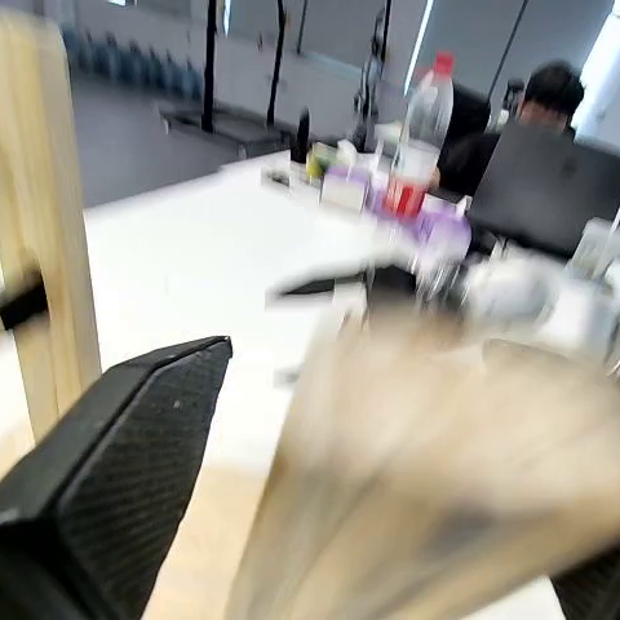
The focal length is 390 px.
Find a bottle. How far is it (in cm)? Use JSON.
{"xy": [428, 110], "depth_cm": 69.9}
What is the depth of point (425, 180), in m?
0.772
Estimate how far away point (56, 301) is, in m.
0.150
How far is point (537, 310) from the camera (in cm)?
29.4
